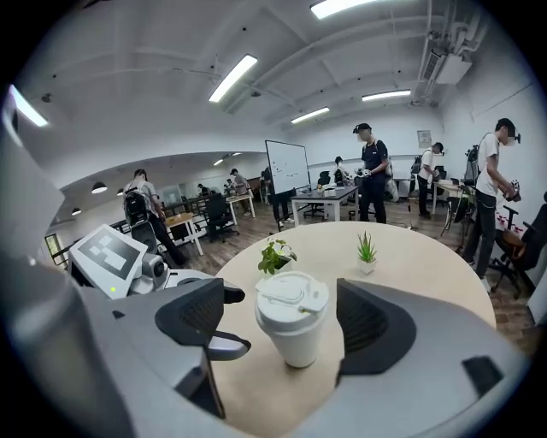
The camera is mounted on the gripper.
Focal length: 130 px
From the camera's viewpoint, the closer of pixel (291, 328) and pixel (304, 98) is pixel (291, 328).
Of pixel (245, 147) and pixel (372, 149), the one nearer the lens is pixel (372, 149).
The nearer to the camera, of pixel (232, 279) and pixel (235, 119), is pixel (232, 279).
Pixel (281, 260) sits 0.4m from the camera.
